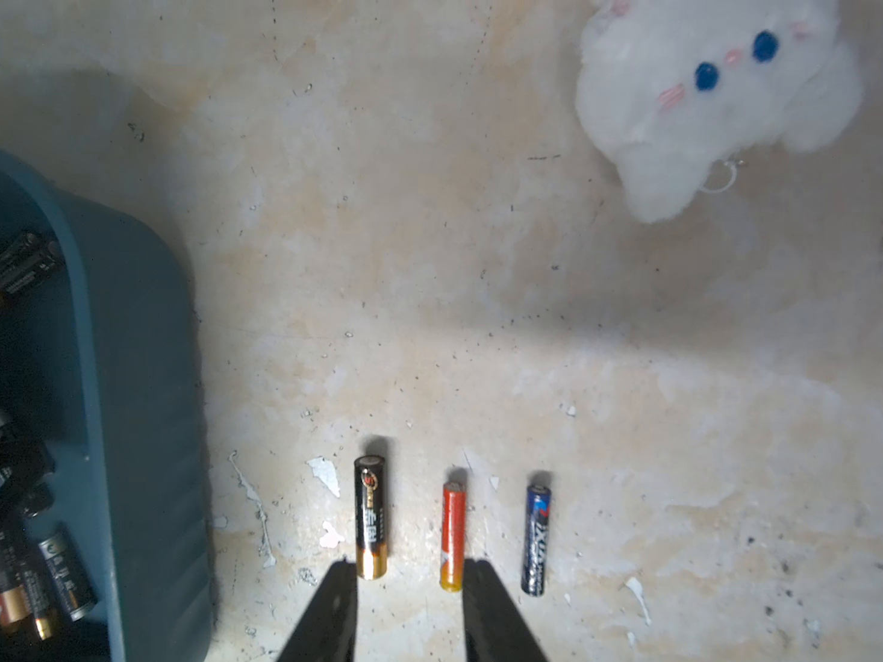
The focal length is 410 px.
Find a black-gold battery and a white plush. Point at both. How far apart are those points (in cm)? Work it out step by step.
Black-gold battery: pixel (371, 526), depth ≈ 17.5 cm
White plush: pixel (709, 94), depth ≈ 11.9 cm
Offset in the image plane ≈ 17.3 cm
Depth offset = 17.5 − 11.9 = 5.6 cm
Total distance = √(offset in the image plane² + depth offset²) = √(17.3² + 5.6²) = 18.2 cm
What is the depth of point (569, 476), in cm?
17.1
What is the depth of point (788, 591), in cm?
16.0
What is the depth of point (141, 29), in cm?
18.7
